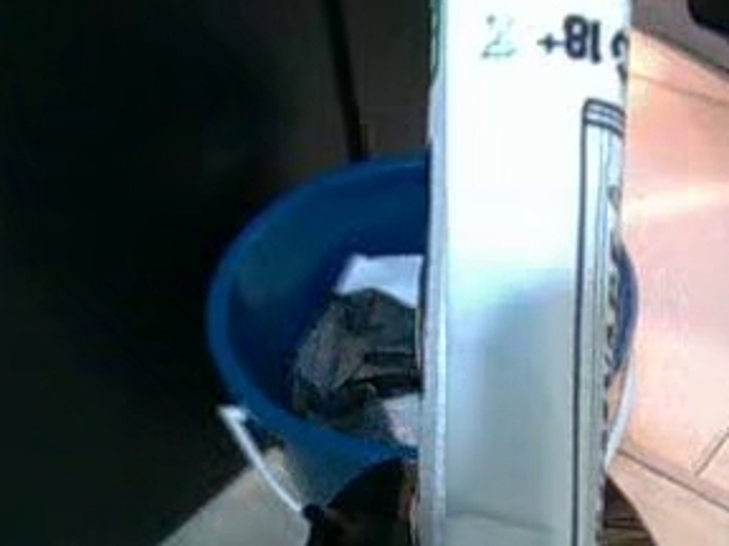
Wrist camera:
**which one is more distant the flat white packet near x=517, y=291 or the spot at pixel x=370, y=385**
spot at pixel x=370, y=385

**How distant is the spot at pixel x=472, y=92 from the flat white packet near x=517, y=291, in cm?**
1.3

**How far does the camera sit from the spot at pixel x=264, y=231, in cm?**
75.4

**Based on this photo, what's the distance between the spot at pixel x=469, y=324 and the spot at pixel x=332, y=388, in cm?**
64.4

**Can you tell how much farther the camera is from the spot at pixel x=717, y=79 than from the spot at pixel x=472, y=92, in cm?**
118.3

